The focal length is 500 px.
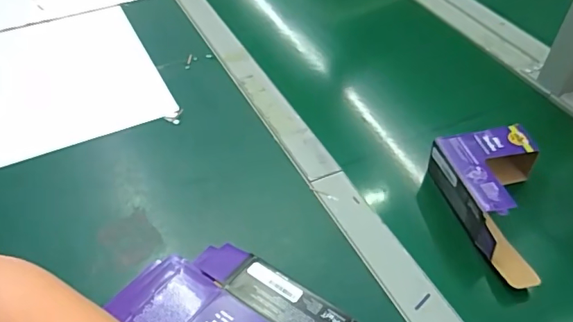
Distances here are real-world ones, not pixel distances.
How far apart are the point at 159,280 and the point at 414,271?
22.1 cm

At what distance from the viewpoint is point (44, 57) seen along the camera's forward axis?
75.5 cm

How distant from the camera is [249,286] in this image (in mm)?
410

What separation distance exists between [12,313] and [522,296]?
1.294 ft

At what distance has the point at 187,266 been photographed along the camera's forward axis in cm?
42.6

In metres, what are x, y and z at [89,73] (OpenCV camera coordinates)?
(-0.315, -0.139, 0.795)

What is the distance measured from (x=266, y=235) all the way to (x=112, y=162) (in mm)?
188

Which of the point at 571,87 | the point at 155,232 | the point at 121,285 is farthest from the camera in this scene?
the point at 571,87

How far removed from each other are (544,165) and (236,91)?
411 mm

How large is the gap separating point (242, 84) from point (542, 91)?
37.8 cm

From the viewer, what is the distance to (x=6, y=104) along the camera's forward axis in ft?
2.524

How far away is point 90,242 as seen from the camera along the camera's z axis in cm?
45.7

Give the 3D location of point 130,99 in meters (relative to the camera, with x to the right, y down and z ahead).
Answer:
(-0.262, -0.103, 0.835)

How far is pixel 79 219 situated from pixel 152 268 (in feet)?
0.327

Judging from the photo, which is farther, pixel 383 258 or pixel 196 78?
pixel 196 78

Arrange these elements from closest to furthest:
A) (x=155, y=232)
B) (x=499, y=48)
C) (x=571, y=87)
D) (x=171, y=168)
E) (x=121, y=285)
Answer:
(x=121, y=285) < (x=155, y=232) < (x=171, y=168) < (x=571, y=87) < (x=499, y=48)

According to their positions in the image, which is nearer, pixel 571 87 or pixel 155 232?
pixel 155 232

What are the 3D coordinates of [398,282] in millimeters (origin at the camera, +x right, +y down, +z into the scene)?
(97, 106, 431)

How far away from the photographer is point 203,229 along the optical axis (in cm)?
47.1

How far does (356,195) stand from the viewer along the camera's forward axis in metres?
0.494

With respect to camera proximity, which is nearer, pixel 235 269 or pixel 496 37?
pixel 235 269

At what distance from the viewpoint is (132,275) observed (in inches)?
16.91

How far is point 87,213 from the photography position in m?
0.479
